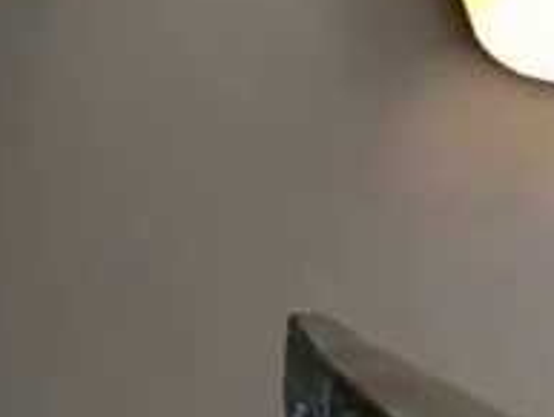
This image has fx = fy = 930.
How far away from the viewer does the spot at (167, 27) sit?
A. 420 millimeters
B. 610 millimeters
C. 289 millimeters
A
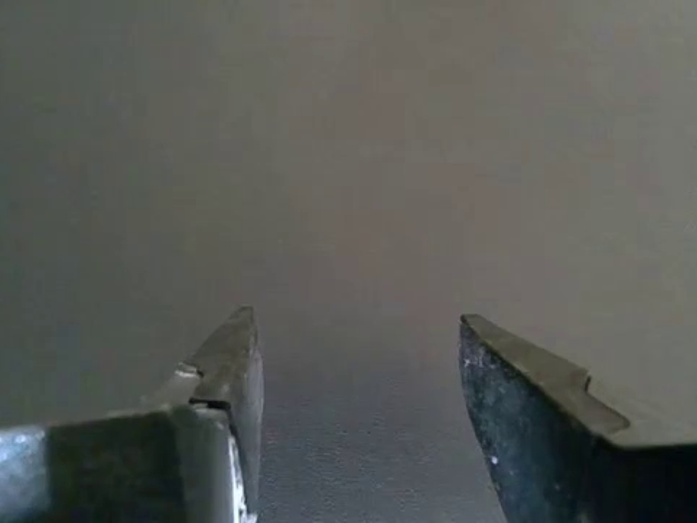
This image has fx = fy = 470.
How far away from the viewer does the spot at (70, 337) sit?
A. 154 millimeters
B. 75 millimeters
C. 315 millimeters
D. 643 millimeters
A
